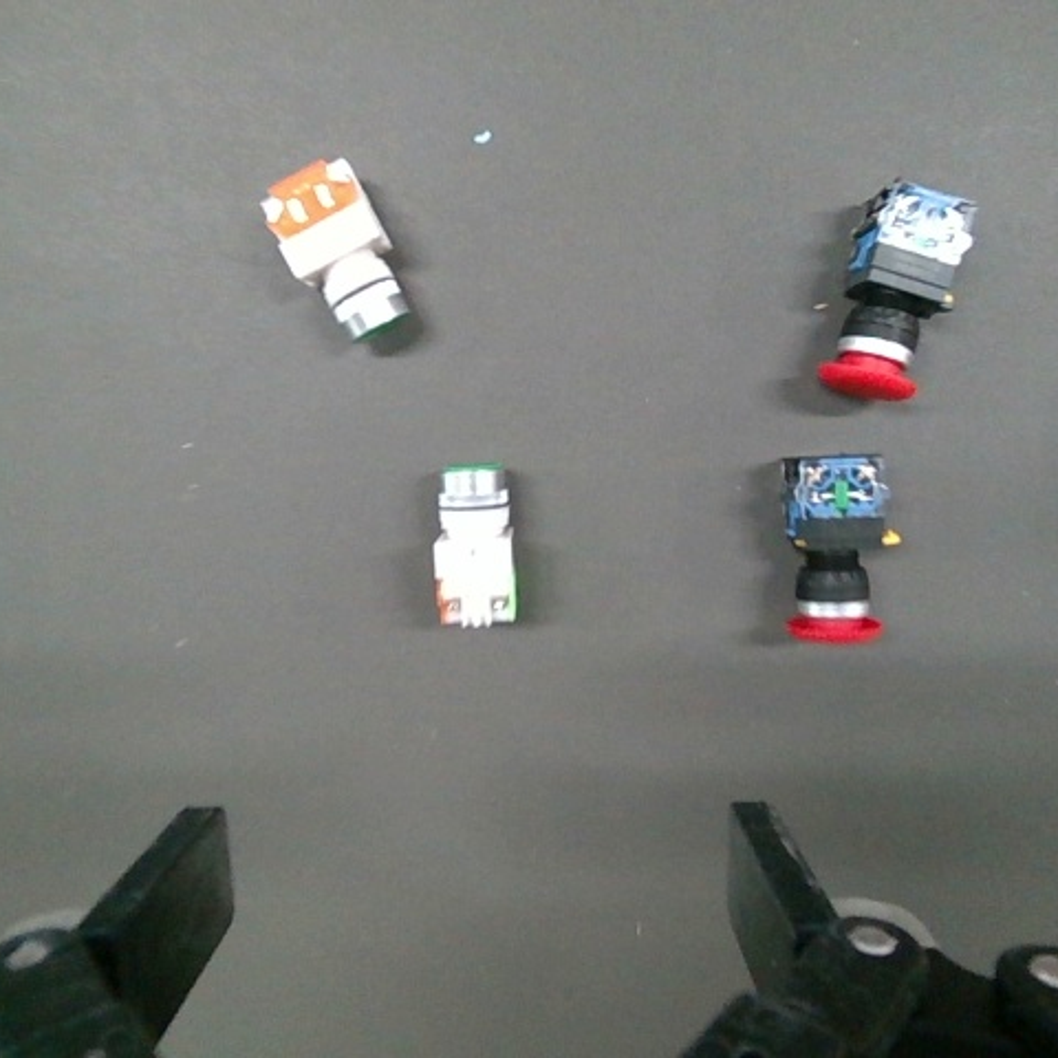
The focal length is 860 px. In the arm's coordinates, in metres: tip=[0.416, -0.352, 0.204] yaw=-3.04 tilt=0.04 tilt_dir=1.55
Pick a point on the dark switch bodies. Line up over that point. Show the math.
Dark switch bodies: pixel (836, 492)
Going straight down, the gripper lands at: (514, 620)
Error right in the picture ≈ 0.128 m
Error up in the picture ≈ 0.055 m
Picture right, in the arm's axes = (cos(yaw), sin(yaw)) = (cos(-3.04), sin(-3.04)) = (-0.995, -0.101)
Picture up, in the arm's axes = (-sin(yaw), cos(yaw)) = (0.101, -0.995)
Move = error right × picture right + error up × picture up = 0.128 × (-0.995, -0.101) + 0.055 × (0.101, -0.995) = (-0.122, -0.068) m
Goal = tip + move = (0.416, -0.352) + (-0.122, -0.068) = (0.294, -0.420) m
Distance to move = √((-0.122)² + (-0.068)²) = 0.140 m
Lined up to begin with (within 0.02 m)? 0.140 ≥ 0.02, so no
